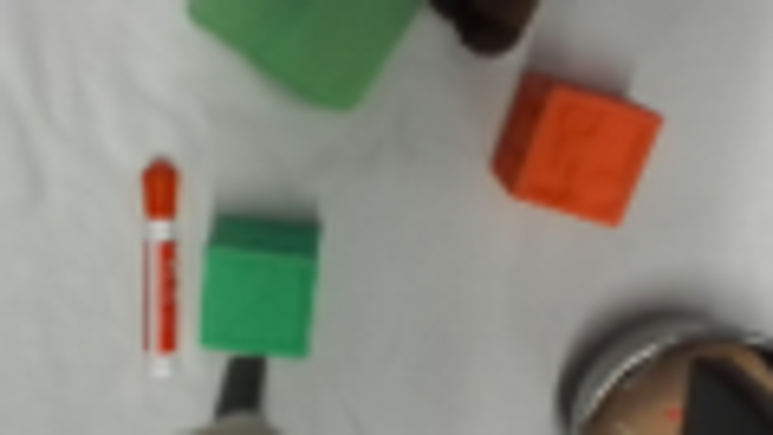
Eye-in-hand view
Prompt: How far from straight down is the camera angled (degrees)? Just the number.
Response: 16

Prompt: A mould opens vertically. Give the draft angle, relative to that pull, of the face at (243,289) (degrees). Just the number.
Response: 86

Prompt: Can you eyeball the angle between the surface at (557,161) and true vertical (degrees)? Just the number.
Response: 83

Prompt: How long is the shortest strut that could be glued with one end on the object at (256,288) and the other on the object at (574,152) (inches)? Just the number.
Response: 3.8

